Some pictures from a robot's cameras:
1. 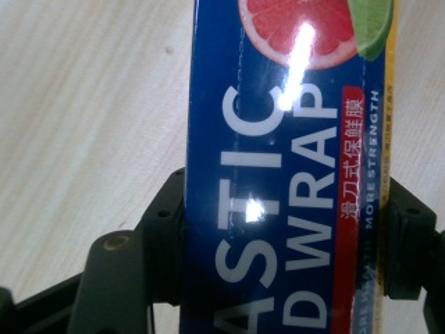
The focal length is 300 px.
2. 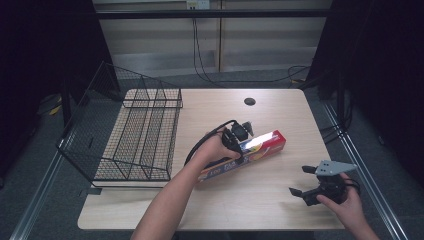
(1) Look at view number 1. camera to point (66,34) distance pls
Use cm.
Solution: 12.9
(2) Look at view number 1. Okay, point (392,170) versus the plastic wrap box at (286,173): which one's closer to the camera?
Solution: plastic wrap box at (286,173)
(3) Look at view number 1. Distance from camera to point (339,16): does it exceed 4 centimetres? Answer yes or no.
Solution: yes
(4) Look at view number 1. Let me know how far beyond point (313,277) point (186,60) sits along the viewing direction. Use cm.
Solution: 5.8
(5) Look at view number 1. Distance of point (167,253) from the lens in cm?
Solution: 7.5
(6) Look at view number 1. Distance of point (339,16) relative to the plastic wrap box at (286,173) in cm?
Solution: 4.2
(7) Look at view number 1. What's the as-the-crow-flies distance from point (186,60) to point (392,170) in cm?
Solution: 10.5
